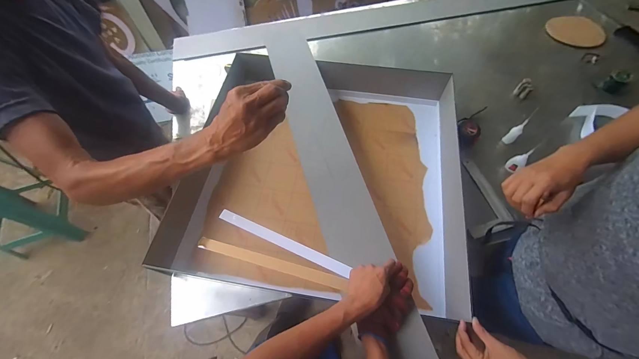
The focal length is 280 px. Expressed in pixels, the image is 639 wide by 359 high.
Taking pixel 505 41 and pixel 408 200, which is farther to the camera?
pixel 505 41

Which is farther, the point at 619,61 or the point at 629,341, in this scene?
the point at 619,61

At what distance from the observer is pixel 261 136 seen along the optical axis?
1.339ft

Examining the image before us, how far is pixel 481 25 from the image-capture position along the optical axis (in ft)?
3.786

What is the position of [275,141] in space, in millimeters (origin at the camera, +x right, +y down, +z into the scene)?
(-153, -134, 968)

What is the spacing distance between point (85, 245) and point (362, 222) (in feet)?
5.343

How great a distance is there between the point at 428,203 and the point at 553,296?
0.370 metres

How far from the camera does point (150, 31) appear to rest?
5.694ft

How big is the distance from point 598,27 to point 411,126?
35.83 inches

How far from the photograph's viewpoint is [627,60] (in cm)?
100.8

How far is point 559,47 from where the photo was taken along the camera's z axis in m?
1.074

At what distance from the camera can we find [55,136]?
435mm

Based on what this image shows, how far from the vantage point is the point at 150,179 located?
42.3cm

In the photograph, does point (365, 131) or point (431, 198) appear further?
point (365, 131)

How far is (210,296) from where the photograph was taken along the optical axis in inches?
30.03

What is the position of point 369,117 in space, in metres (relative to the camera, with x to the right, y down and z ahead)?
(0.187, -0.231, 1.039)

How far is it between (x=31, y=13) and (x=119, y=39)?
147.7 centimetres

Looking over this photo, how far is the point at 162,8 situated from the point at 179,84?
2.894 feet

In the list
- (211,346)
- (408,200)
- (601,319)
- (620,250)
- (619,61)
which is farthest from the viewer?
(211,346)

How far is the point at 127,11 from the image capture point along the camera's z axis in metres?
1.617

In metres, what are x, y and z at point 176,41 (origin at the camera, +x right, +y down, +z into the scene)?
(-0.637, -0.615, 1.240)

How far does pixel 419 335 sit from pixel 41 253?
1.956m

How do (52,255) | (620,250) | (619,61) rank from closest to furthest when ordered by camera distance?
(620,250), (619,61), (52,255)
